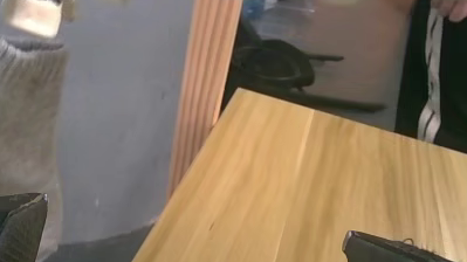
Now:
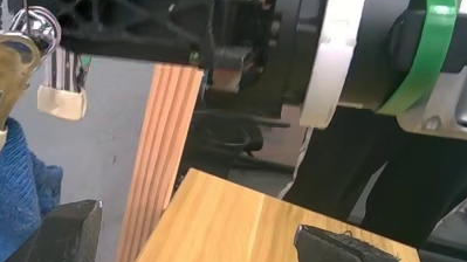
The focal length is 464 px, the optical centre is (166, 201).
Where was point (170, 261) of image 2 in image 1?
[220, 172]
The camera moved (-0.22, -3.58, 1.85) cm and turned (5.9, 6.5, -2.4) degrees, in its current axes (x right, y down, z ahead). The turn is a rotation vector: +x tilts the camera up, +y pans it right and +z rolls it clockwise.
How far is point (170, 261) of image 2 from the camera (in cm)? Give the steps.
In image 1: (220, 172)
Lens distortion: small
Corrected for the turn = (220, 172) rotated by (-5.9, -6.5, 2.4) degrees = (167, 221)
Shift in y = 221 - 261 = -40 px
Pixels from centre = 221 - 201 = 20 px
Depth = (focal length · move down - pixels from centre · move ahead) / shift = (464 · (-3.58) - 20 · 1.85) / (-40) = (-1661.12 - 37) / (-40) = -1698.12 / (-40) = 42.5 cm
